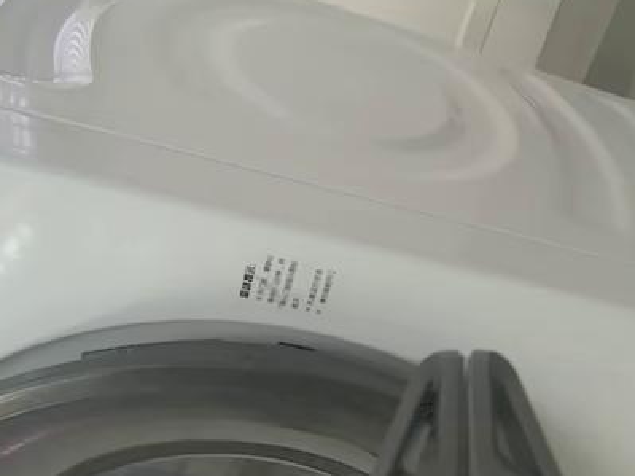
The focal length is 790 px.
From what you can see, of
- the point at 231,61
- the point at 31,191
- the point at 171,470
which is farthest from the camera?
the point at 231,61

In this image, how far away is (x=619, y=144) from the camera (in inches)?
26.99

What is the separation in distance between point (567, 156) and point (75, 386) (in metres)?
0.401

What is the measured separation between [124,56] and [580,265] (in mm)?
316

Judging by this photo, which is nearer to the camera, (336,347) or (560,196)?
(336,347)

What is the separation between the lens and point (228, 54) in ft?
1.959

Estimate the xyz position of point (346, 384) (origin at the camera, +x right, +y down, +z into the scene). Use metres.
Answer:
(0.014, 0.078, 0.412)

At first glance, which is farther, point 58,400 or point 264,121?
point 264,121

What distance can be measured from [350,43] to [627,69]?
0.592 meters

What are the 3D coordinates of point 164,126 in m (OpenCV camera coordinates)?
(-0.084, -0.061, 0.462)

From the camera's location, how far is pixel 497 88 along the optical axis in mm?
736

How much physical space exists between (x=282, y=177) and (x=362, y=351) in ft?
0.348

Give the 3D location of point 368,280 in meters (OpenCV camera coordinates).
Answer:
(0.026, 0.023, 0.416)

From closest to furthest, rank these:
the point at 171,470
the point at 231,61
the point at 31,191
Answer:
the point at 31,191 < the point at 171,470 < the point at 231,61

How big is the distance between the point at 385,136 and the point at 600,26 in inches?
28.36

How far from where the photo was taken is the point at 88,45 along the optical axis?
1.767ft

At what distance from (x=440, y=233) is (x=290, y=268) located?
8.7 cm

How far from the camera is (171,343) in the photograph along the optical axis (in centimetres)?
41.9

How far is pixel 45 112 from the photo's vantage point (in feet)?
1.454

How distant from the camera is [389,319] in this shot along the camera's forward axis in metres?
0.427

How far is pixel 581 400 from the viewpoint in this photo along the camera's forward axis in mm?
448

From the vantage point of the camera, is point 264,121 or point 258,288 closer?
point 258,288

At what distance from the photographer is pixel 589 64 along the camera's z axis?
113.3 cm
